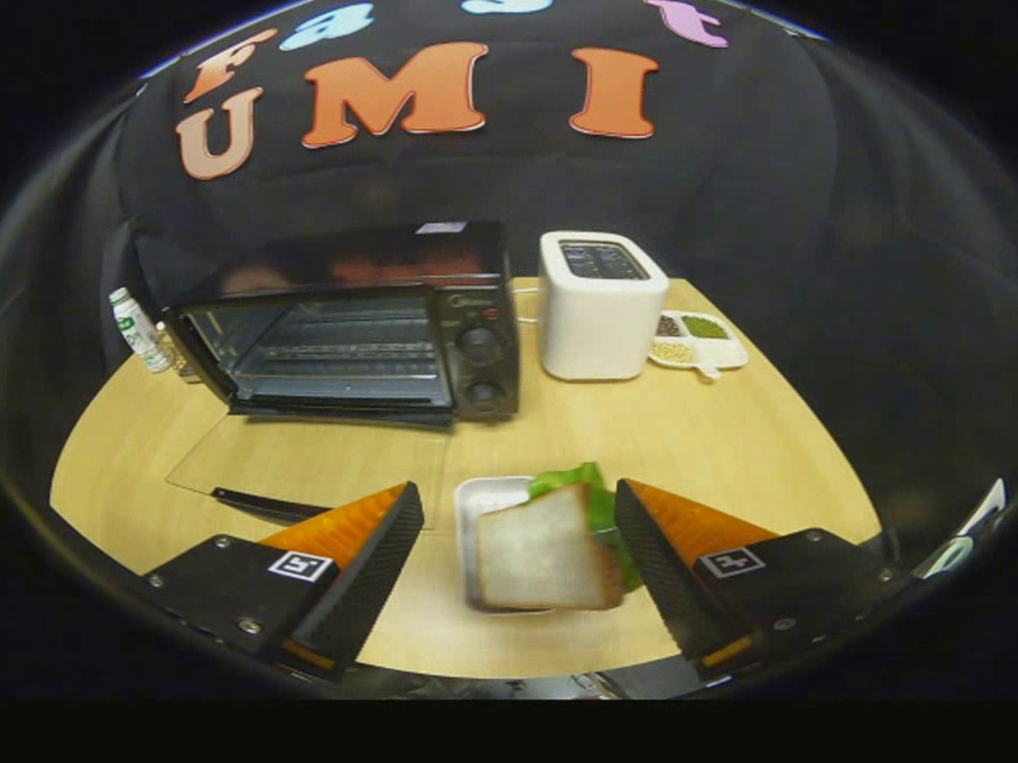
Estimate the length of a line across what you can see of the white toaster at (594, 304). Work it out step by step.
Real size ≈ 12.6 cm
Edges: (541, 304), (663, 306)
Size in pixels = √((663 - 541)² + (306 - 304)²) = 122 px
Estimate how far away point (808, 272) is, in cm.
73.8
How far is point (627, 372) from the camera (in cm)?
42.8
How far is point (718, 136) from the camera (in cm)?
55.0
